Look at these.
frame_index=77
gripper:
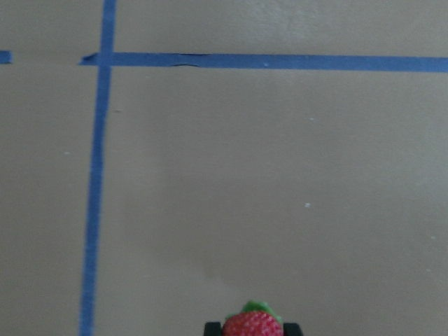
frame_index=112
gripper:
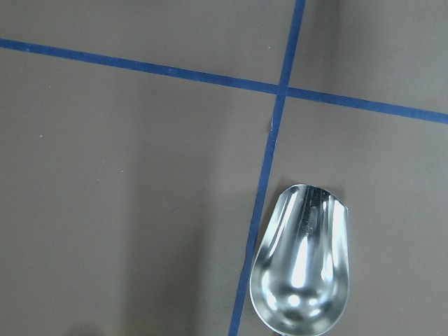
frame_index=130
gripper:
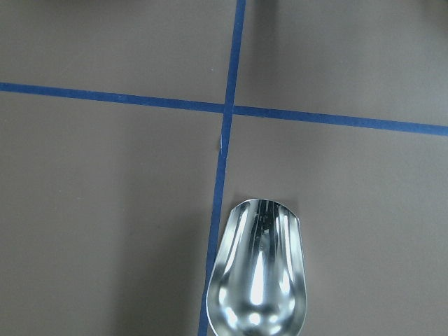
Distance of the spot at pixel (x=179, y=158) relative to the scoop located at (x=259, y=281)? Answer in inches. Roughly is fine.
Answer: Around 6 in
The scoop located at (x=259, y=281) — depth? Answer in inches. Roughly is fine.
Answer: Around 13 in
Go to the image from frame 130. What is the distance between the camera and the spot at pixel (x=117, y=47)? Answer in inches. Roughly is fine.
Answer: Around 14 in
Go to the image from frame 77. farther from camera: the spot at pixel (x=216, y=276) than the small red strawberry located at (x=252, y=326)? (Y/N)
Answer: Y
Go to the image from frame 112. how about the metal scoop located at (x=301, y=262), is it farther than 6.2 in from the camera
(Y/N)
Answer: Y
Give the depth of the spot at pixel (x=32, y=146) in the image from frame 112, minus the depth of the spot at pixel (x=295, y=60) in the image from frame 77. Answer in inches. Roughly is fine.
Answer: 6 in
